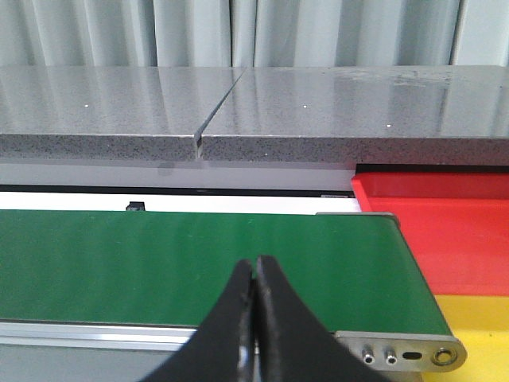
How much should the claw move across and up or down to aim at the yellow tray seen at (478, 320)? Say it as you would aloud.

nineteen centimetres right, then sixteen centimetres down

